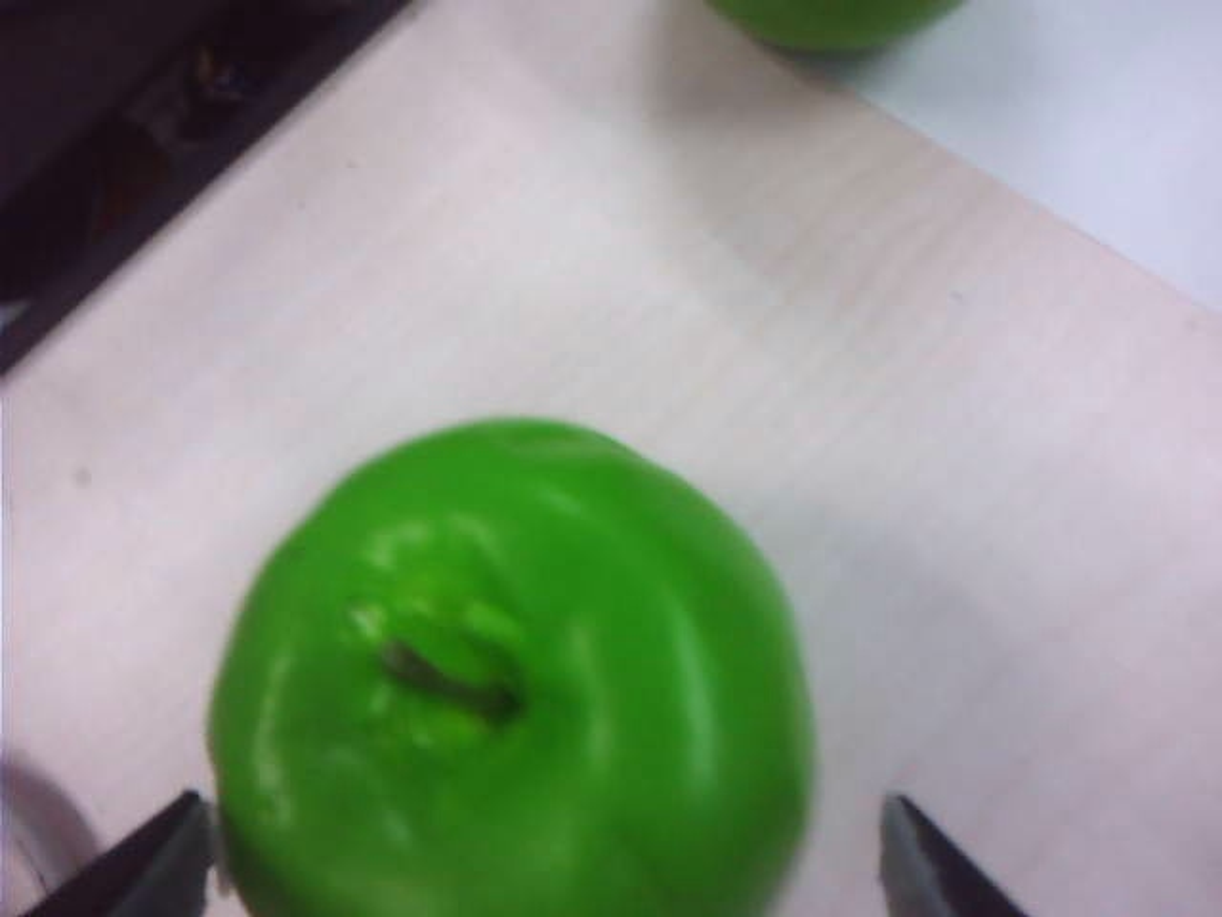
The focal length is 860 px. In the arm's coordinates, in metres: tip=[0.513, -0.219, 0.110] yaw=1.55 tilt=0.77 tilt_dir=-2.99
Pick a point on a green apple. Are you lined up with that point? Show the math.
Green apple: at (512, 669)
Going straight down, the gripper lands at: (542, 808)
Error right in the image ≈ -0.004 m
Error up in the image ≈ 0.015 m
Image right, in the arm's axes = (cos(yaw), sin(yaw)) = (cos(1.55), sin(1.55)) = (0.021, 1.000)
Image up, in the arm's axes = (-sin(yaw), cos(yaw)) = (-1.000, 0.021)
Move = error right * image right + error up * image up = -0.004 * (0.021, 1.000) + 0.015 * (-1.000, 0.021) = (-0.015, -0.004) m
Goal = tip + move = (0.513, -0.219) + (-0.015, -0.004) = (0.498, -0.223) m
Length of the move = sqrt((-0.015)^2 + (-0.004)^2) = 0.016 m
Lined up (within 0.02 m)? 0.016 < 0.02, so yes
